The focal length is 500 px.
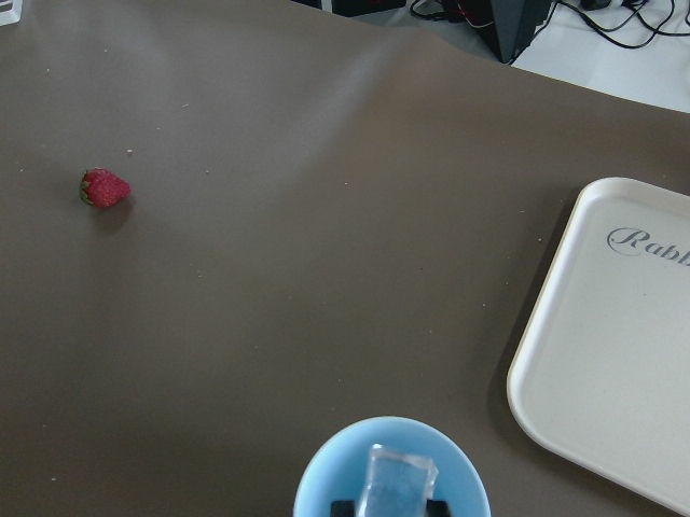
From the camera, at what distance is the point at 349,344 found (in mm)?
327

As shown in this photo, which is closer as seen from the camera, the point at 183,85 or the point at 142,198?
the point at 142,198

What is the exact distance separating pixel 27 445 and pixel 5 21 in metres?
0.526

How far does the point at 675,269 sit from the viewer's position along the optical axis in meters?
0.342

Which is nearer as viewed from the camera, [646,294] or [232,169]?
[646,294]

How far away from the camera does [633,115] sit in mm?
432

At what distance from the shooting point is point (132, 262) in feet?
1.231

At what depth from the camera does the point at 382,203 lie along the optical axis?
0.394 m

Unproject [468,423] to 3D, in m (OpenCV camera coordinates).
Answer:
(0.072, 0.098, 0.293)

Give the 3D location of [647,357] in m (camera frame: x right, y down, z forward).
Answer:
(0.187, 0.062, 0.308)

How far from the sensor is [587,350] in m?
0.313

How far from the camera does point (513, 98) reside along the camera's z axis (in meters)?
0.455

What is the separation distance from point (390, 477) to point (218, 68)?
451 millimetres

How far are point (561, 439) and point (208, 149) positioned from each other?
1.158ft

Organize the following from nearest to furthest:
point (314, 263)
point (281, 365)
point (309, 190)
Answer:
point (281, 365) < point (314, 263) < point (309, 190)

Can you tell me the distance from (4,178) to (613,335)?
0.499m

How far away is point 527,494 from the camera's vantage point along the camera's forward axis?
27.0 centimetres

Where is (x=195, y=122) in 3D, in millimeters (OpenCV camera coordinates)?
(-140, -125, 463)

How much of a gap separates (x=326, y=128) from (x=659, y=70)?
0.471 metres

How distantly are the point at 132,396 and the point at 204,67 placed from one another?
34.5 cm

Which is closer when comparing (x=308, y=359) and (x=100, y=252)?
(x=308, y=359)

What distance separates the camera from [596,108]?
0.441 m

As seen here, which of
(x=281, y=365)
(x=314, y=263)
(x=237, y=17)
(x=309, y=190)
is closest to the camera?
(x=281, y=365)
